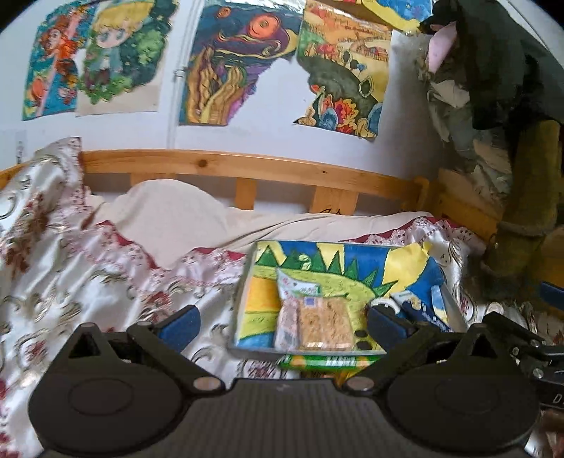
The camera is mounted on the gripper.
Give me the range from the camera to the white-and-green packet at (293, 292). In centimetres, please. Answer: 41.9 cm.
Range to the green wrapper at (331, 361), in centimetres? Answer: The depth is 29.2 cm.
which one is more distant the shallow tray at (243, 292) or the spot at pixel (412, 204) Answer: The spot at pixel (412, 204) is the farther one.
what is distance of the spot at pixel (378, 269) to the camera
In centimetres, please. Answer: The camera is 49.2 cm from the spot at pixel (378, 269).
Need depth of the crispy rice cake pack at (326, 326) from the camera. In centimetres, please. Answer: Looks like 35.1 cm.
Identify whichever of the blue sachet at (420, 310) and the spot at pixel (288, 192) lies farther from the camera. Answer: The spot at pixel (288, 192) lies farther out.
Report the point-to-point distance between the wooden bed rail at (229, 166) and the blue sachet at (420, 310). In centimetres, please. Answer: The distance is about 48.5 cm.
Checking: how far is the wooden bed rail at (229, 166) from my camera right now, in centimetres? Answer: Its depth is about 56.5 cm.
